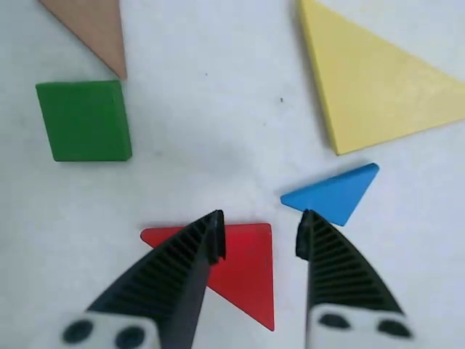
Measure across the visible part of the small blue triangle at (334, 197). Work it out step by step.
Real size: about 2.5 cm
Edges: (327, 178), (344, 224)
Size in the image = sqrt((344 - 327)^2 + (224 - 178)^2) = 49 px
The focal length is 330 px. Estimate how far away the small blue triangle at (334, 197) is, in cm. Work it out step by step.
Distance from the camera = focal length * real size / size in the image = 330 * 2.5 / 49 = 16.8 cm
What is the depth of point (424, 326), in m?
0.194
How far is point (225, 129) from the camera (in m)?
0.153
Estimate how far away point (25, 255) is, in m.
0.185
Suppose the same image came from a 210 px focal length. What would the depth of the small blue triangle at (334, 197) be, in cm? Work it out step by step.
Distance from the camera = focal length * real size / size in the image = 210 * 2.5 / 49 = 10.7 cm
